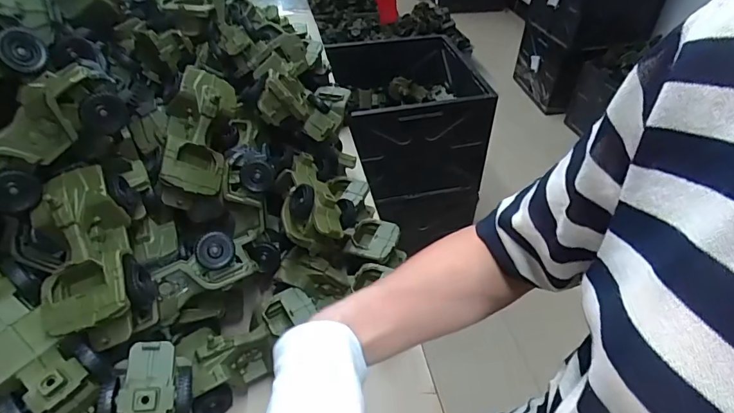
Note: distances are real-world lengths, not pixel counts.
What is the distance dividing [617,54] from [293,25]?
1.53 meters

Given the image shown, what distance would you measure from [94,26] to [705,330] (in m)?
0.76

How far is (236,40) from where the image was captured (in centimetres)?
71.9

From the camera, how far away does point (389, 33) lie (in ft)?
7.56

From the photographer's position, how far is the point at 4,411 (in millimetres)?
388

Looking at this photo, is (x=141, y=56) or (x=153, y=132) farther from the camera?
(x=141, y=56)

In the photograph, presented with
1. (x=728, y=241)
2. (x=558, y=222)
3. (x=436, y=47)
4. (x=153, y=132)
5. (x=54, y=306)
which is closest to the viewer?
(x=728, y=241)

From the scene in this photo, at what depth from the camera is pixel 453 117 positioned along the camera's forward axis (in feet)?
3.83

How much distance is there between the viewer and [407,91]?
1.48 m

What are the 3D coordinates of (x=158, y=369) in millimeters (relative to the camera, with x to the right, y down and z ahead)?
(-208, 162, 453)

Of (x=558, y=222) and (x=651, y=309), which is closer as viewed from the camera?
(x=651, y=309)

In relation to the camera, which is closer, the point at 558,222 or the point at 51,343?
the point at 558,222

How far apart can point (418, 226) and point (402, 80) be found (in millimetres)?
472

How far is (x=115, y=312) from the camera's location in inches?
16.63

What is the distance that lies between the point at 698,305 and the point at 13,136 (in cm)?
57.2

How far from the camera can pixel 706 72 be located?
203mm

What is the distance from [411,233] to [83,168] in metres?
1.02

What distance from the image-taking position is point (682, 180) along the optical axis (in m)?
0.21

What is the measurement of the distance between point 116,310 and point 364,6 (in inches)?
85.95

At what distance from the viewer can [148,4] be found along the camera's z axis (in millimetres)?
1240

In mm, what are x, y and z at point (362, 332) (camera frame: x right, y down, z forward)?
(-3, 86, 310)

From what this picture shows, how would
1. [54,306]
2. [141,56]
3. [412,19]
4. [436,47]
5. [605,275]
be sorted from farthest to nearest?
[412,19] > [436,47] > [141,56] > [54,306] > [605,275]

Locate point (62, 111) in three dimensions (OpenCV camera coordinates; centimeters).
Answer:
(-31.0, -9.7, 46.3)
